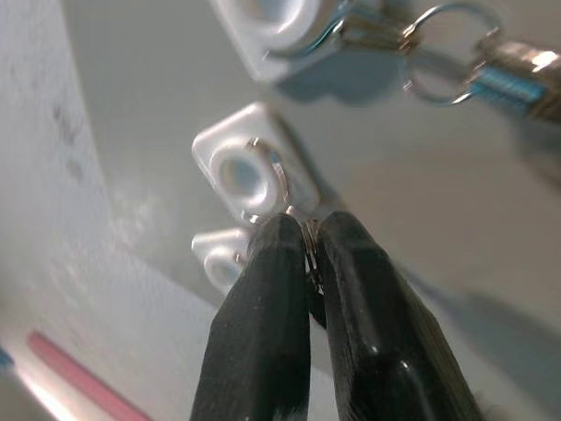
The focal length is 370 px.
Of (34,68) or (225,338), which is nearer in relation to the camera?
(225,338)

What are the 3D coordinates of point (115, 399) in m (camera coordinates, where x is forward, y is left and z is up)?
(0.574, 0.252, -0.288)

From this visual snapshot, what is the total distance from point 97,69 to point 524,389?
211 mm

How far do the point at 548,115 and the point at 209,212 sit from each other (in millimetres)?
133

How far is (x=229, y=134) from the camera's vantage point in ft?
0.44

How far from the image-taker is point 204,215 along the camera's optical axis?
17.6cm

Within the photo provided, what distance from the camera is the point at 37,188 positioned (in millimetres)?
301

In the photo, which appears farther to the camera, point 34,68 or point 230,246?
point 34,68

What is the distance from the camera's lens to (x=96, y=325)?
42.1cm

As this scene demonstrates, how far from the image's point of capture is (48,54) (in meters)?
0.19

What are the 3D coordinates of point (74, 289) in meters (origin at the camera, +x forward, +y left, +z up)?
(0.394, 0.217, -0.083)

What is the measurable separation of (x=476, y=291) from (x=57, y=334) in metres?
0.61

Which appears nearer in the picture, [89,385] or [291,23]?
[291,23]

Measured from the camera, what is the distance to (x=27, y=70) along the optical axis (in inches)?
8.29

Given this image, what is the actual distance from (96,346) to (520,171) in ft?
1.69

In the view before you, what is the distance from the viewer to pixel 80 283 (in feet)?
1.21

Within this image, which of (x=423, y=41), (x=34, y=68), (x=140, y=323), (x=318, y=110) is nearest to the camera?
(x=423, y=41)

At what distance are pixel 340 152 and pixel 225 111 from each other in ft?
0.15

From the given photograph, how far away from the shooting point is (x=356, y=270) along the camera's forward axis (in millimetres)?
69

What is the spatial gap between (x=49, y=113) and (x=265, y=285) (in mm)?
217

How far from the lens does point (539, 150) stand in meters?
0.08

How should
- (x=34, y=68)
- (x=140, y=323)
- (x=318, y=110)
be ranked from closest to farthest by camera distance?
(x=318, y=110)
(x=34, y=68)
(x=140, y=323)

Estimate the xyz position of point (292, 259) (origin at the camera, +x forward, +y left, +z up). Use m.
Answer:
(0.074, -0.002, -0.010)
